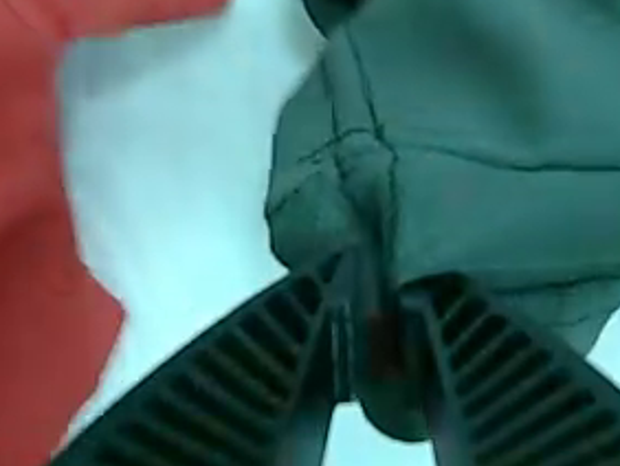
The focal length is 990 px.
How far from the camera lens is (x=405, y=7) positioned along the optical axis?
0.18 meters

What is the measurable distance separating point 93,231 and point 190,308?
0.098 ft

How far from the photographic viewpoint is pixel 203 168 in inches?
9.54

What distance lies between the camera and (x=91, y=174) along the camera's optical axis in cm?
24.9

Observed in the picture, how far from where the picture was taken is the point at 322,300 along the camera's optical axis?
12.4 centimetres

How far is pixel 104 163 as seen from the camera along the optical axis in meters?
0.25

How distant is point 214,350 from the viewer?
110 mm

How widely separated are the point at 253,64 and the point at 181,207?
3.9 cm

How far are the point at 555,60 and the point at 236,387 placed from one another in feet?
0.33

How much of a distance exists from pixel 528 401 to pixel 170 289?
161 mm

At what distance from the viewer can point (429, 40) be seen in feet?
0.60

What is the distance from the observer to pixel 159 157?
244mm

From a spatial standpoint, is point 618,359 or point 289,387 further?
point 618,359

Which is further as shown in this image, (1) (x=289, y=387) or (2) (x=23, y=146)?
(2) (x=23, y=146)

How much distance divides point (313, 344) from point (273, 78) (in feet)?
0.42

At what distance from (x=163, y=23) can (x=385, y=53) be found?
0.198 feet

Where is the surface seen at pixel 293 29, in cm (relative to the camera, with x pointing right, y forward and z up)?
(-0.4, 23.0, 4.7)

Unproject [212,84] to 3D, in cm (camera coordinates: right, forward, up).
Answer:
(-2.3, 23.7, 3.5)

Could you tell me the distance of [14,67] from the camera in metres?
0.21

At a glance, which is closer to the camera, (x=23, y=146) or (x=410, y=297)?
(x=410, y=297)

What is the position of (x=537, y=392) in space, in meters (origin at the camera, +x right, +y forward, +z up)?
(0.023, 0.102, -0.016)
